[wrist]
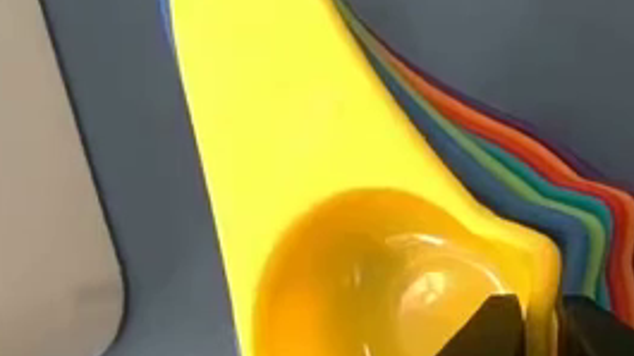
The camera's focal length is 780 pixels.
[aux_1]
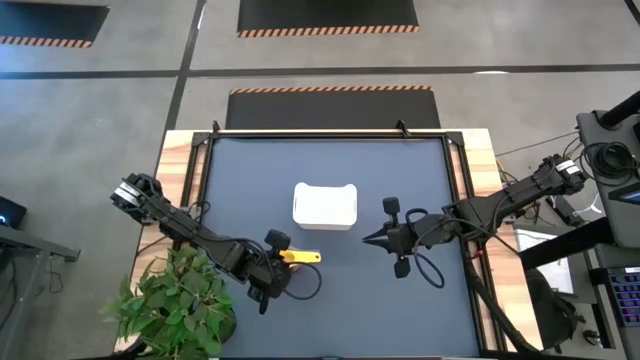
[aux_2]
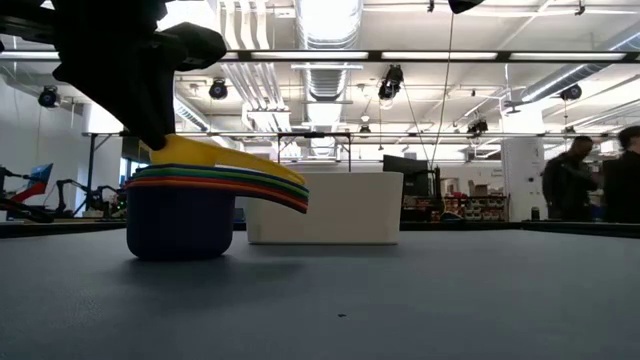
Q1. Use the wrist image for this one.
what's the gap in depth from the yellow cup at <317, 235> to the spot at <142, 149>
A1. Around 0.111 meters

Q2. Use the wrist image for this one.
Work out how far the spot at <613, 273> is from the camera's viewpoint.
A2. Around 0.123 meters

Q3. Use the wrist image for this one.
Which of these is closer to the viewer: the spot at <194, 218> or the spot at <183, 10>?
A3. The spot at <183, 10>

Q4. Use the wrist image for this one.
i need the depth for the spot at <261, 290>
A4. Around 0.137 meters

